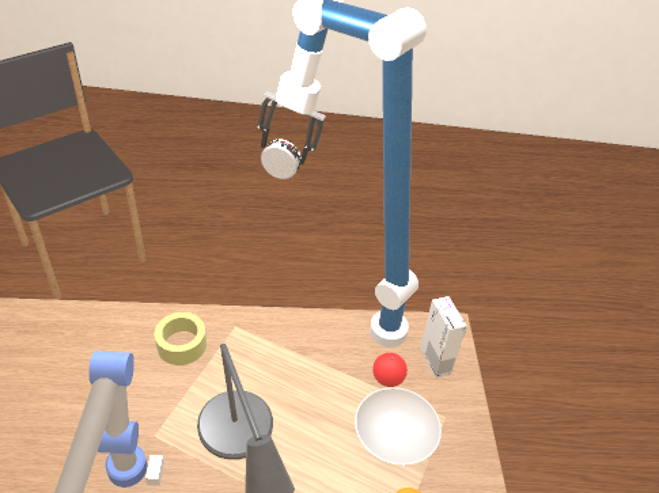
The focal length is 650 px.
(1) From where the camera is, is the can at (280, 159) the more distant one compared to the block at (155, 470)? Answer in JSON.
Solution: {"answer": true}
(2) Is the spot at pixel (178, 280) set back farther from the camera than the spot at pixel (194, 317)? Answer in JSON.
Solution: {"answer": true}
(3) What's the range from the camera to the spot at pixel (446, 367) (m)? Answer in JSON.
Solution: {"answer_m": 1.40}
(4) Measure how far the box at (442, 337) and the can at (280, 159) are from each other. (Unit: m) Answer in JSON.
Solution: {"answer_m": 0.50}
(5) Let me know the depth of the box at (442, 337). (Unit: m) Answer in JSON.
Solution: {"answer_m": 1.35}
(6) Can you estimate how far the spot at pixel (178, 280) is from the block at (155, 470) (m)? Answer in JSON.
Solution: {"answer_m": 1.60}
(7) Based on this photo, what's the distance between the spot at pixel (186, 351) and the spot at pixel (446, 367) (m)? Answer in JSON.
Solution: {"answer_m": 0.55}
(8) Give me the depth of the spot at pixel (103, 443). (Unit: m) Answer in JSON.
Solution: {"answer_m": 1.12}
